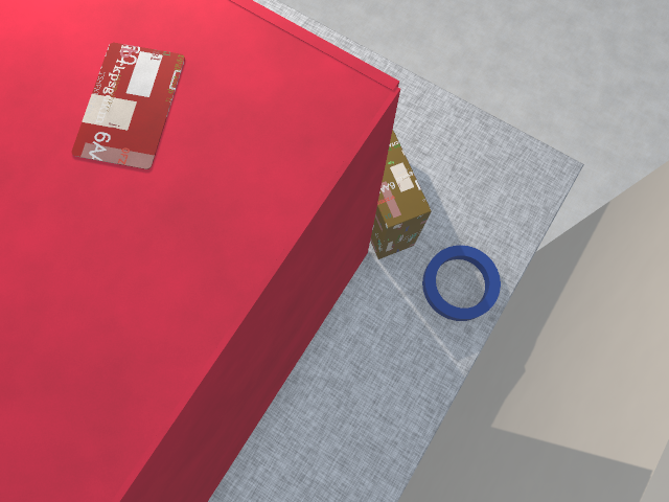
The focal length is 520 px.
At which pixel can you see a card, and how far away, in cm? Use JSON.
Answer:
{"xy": [129, 106], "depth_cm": 34.8}

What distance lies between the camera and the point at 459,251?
29.73 inches

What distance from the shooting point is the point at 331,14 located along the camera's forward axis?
5.934 feet

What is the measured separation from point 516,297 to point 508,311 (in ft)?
0.112

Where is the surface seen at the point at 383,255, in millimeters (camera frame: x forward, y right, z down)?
(763, 71, 7)

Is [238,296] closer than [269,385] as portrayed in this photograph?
Yes

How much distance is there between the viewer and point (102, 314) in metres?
0.314

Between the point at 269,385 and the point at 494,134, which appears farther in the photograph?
the point at 494,134

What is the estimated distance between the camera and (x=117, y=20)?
1.200 feet

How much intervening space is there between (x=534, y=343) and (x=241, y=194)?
63.7 cm

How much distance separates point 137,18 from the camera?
0.366 m

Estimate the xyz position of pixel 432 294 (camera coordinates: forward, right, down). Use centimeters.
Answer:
(74.0, 13.8, 6.1)

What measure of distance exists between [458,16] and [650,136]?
0.745 metres

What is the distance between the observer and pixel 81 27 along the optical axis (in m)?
0.365

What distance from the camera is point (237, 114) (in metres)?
0.346

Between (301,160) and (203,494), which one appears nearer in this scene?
(301,160)

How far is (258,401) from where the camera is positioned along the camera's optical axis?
59.2cm

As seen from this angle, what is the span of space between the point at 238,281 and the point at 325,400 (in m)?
0.454
